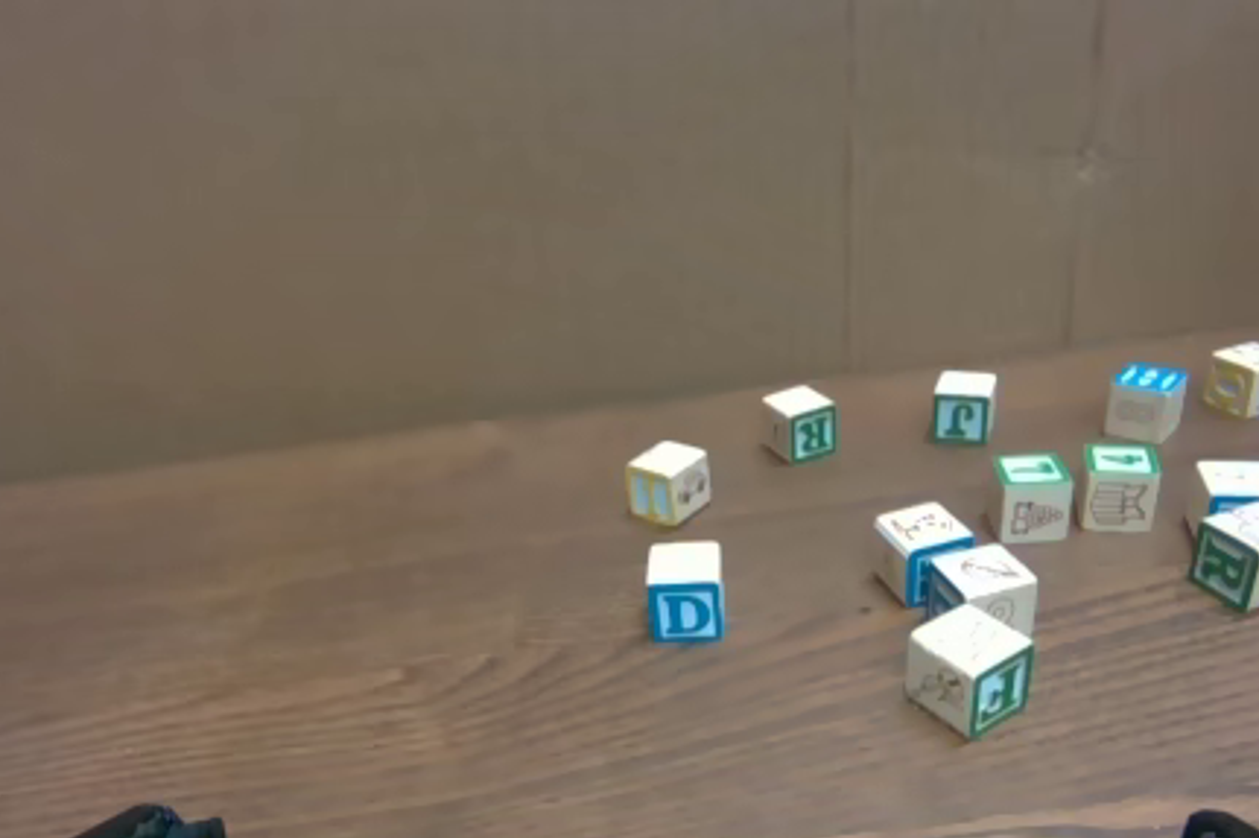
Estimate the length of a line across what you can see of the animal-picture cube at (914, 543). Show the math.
Real span ≈ 3.9 cm
Edges: (882, 580), (943, 510)
Apparent span = √((943 - 882)² + (580 - 510)²) = 93 px
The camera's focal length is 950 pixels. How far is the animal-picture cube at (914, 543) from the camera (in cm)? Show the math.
Depth = focal length · real span / apparent span = 950 · 3.9 / 93 = 39.8 cm
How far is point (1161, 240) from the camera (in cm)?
59.9
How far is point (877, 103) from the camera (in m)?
0.549
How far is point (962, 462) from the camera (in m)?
0.499
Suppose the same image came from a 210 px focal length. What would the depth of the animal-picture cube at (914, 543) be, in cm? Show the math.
Depth = focal length · real span / apparent span = 210 · 3.9 / 93 = 8.8 cm
